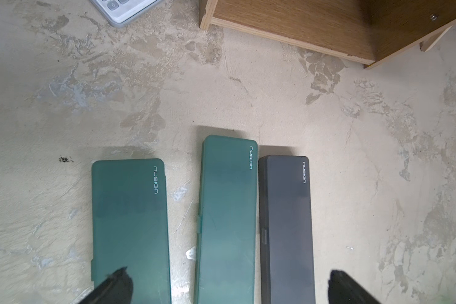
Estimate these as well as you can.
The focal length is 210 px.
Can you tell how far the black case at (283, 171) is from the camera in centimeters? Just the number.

27.1

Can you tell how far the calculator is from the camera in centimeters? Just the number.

22.8

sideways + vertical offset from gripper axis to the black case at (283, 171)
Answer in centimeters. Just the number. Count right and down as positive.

(6.7, 4.4)

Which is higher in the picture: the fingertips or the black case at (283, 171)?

the black case at (283, 171)

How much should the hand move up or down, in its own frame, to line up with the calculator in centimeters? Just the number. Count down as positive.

-13.5

